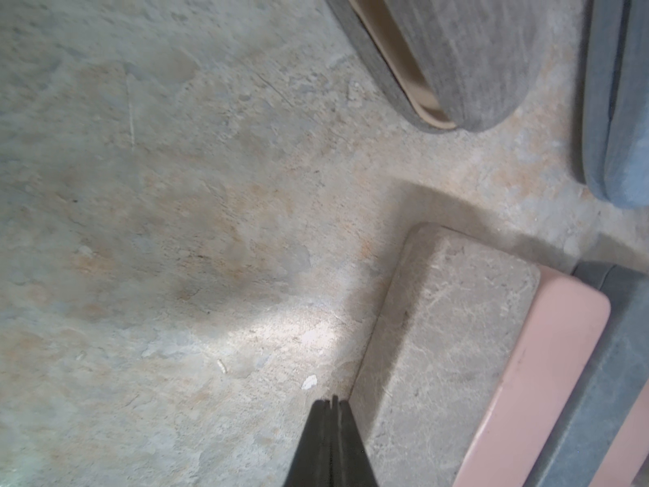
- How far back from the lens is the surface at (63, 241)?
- about 0.104 m
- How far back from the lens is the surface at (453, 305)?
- about 0.116 m
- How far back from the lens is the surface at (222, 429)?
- about 0.136 m
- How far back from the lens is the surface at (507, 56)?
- about 0.086 m
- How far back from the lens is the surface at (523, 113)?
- about 0.143 m
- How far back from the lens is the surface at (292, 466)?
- about 0.062 m
